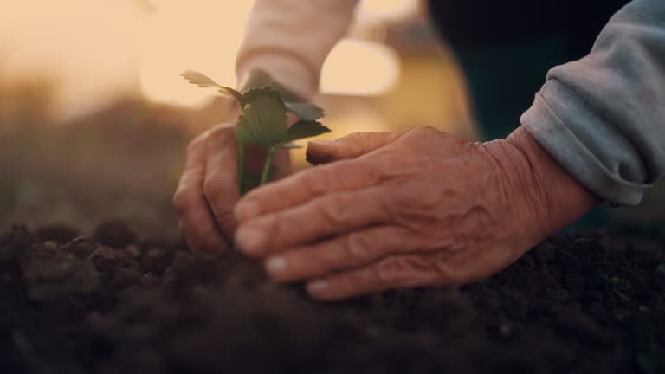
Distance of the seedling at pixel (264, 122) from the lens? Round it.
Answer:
Looks like 15 in.
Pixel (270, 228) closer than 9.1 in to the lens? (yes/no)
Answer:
No
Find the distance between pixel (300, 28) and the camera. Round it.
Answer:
Estimated at 22 in.
